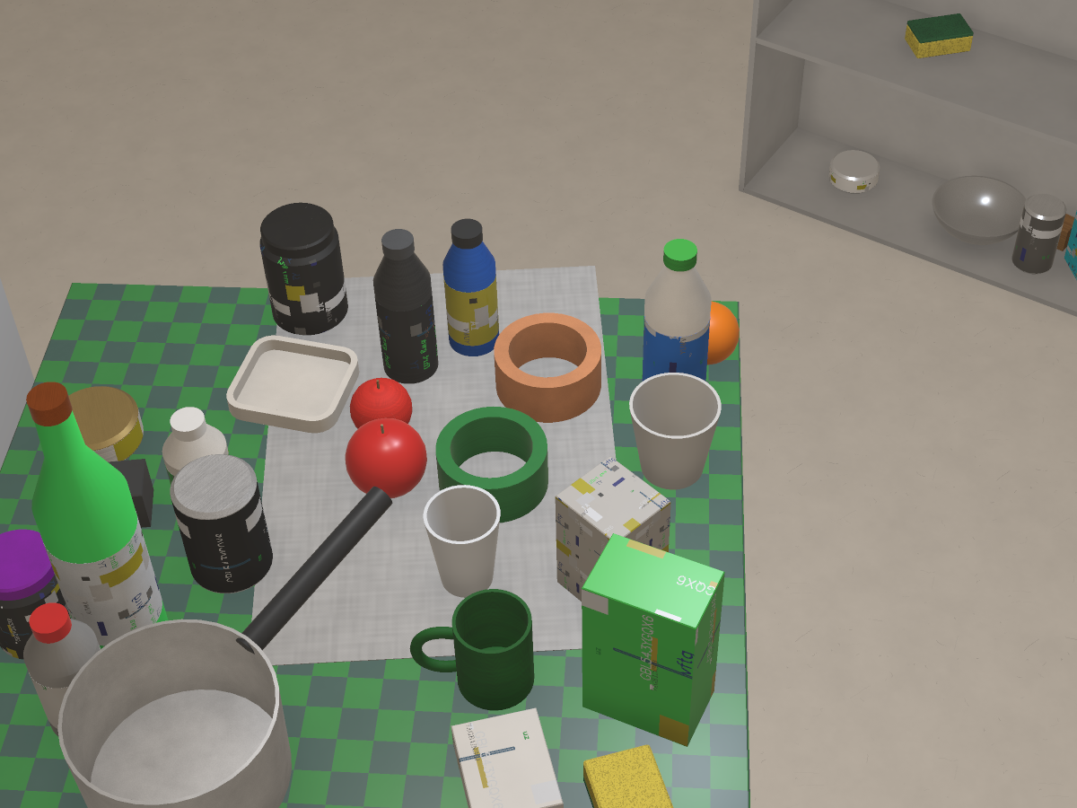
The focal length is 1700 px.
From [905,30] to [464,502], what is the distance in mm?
1581

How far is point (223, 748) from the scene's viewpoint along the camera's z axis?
139.2cm

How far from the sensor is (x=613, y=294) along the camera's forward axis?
2.792 m

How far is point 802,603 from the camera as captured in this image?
2.345 meters

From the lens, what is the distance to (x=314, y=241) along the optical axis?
1655 millimetres

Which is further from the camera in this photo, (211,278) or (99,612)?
(211,278)

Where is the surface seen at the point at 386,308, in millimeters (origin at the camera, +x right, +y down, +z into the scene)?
(-145, -91, 1616)

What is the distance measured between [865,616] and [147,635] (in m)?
1.229

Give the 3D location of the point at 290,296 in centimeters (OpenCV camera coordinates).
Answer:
(-24.7, -10.7, 169.1)

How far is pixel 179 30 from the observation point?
3359 millimetres

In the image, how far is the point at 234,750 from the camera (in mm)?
1390

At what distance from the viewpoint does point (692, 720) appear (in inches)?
53.97

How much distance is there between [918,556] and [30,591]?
1383mm

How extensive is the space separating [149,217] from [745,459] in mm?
1148

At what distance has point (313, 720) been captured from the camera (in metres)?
1.413

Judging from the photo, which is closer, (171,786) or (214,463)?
(171,786)
